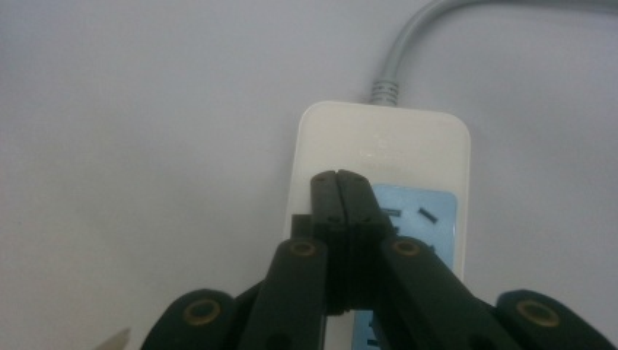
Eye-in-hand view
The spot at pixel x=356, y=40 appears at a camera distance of 17.0 cm.
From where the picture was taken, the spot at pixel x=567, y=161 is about 15.3 cm away.
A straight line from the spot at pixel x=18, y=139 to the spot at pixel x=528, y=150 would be 26.8 cm long.
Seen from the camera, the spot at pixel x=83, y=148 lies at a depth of 16.9 cm.
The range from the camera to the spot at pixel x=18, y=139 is 17.2 cm.
